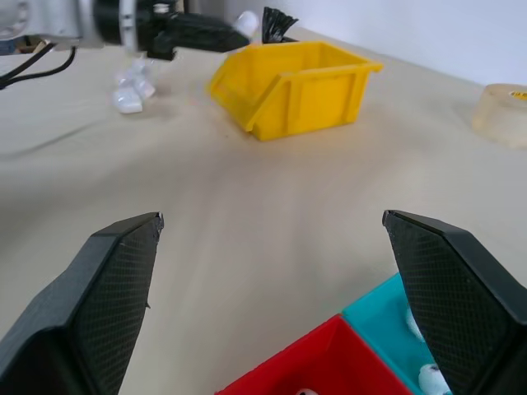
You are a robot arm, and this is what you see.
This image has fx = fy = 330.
1. In the image, should the red tray seen at (330, 362) move up or down to reach the bin seen at (293, 88)?
Up
2. Is the 30 cm finger gap too small to fit the bin seen at (293, 88)?
No
3. In comparison to the bin seen at (293, 88), how is the red tray seen at (330, 362) placed relative to the camera: closer or farther?
Closer
